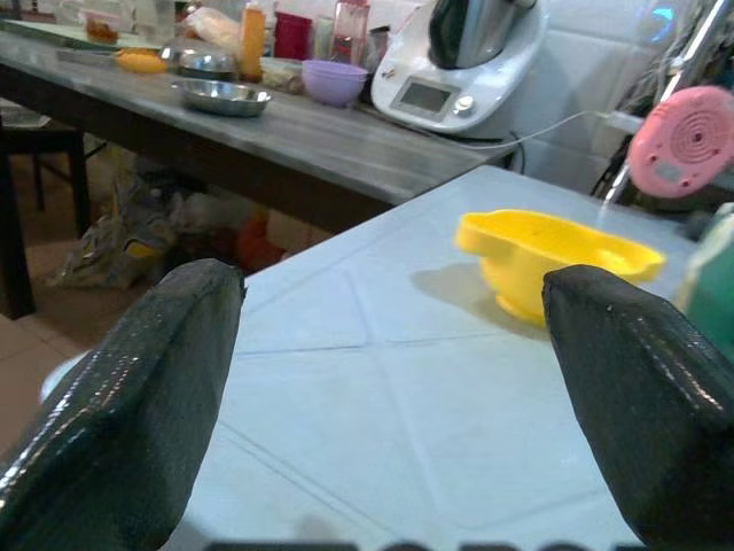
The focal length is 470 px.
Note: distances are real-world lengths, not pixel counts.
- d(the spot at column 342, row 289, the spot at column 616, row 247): 0.21 meters
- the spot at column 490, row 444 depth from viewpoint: 0.20 meters
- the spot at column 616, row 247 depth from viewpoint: 0.34 meters
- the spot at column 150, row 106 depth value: 0.69 meters
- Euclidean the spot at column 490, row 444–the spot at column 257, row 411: 0.10 meters
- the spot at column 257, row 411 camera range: 0.18 meters
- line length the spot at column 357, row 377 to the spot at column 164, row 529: 0.15 meters
